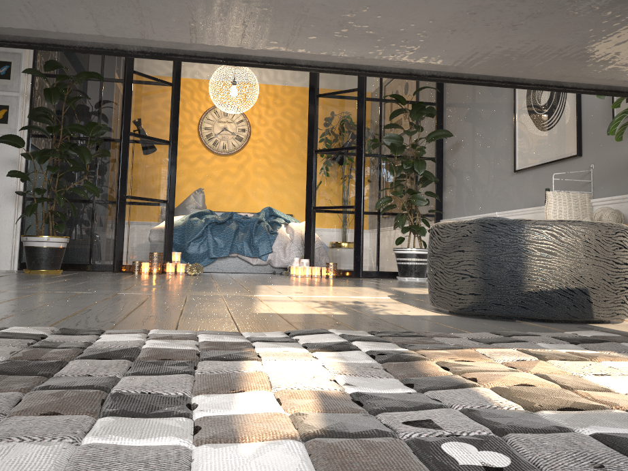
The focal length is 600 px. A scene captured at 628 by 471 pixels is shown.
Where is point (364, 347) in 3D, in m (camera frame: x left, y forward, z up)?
(-0.10, 1.18, -0.22)

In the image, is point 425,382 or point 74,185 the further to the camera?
point 74,185

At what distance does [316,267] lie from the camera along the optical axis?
5543 mm

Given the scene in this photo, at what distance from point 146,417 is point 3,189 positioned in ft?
17.2

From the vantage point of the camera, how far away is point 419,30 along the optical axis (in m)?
0.68

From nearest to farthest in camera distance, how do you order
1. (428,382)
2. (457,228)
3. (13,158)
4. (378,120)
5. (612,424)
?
(612,424)
(428,382)
(457,228)
(13,158)
(378,120)

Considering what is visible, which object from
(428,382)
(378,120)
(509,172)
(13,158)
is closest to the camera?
(428,382)

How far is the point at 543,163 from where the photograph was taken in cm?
427

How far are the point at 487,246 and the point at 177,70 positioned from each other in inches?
172

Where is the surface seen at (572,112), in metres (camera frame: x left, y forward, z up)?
(-1.70, 3.96, 0.81)

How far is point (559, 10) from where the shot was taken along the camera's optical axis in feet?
2.02

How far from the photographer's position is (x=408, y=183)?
6064mm

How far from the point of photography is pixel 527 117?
451 centimetres

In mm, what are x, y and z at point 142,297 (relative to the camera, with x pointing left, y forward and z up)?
(733, 2594, -265)

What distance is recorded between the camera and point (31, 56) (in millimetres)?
5379

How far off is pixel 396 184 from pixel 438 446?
199 inches

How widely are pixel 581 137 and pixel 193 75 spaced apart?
582cm

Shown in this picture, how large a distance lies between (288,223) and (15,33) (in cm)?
606

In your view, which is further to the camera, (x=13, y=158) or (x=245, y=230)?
(x=245, y=230)

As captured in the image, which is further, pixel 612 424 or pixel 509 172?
pixel 509 172

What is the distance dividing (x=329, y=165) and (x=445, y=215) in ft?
4.24

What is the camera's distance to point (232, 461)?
523mm

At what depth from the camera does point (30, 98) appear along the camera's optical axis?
5.40 metres
